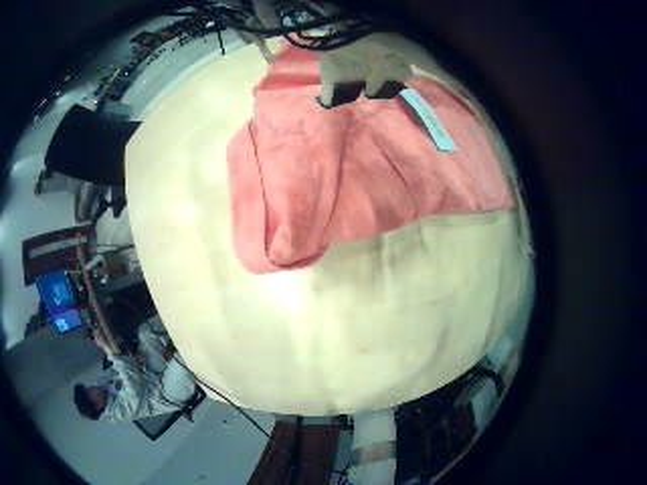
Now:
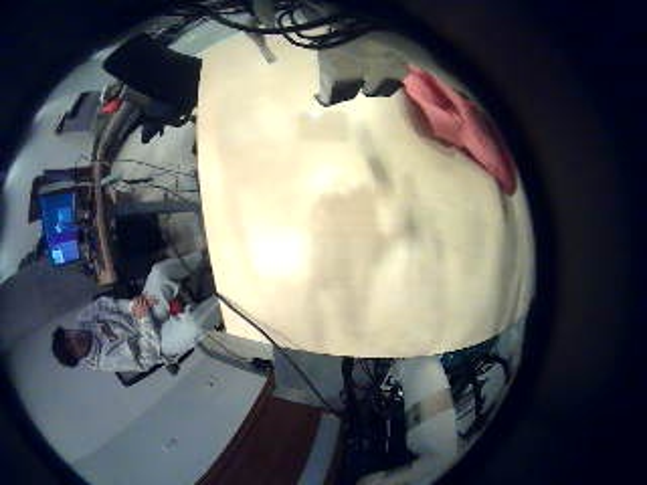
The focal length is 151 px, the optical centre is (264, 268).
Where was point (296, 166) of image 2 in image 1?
[203, 306]
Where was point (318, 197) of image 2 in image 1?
[224, 328]
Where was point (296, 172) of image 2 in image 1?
[205, 310]
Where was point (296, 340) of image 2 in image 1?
[251, 406]
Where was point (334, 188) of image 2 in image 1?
[232, 323]
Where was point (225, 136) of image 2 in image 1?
[155, 271]
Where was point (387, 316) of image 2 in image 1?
[307, 397]
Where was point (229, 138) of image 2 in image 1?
[158, 274]
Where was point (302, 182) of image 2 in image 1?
[211, 318]
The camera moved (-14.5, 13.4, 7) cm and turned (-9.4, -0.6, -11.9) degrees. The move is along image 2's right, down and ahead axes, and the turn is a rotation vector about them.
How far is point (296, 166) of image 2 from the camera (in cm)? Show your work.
Same point in image 1: (203, 306)
Lens distortion: too large to triangulate
Depth ≈ 17.1 cm
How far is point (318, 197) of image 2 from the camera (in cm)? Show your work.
Same point in image 1: (224, 328)
Lens distortion: too large to triangulate
Depth ≈ 17.3 cm
